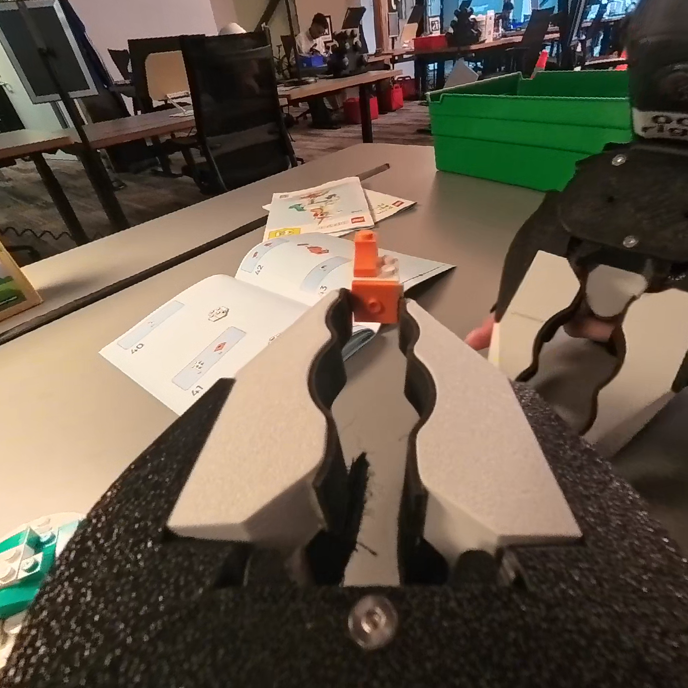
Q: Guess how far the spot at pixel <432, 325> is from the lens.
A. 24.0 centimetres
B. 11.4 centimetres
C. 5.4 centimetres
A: B
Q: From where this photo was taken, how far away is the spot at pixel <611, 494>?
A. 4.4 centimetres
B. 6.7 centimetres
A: B
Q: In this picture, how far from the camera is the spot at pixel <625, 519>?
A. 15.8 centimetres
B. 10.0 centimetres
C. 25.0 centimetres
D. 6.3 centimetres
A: D
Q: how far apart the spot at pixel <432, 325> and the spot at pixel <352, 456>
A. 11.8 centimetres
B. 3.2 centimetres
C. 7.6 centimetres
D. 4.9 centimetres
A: A
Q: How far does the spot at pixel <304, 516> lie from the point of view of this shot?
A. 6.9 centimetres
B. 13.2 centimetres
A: A
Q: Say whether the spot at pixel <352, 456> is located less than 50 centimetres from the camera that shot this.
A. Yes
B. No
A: A
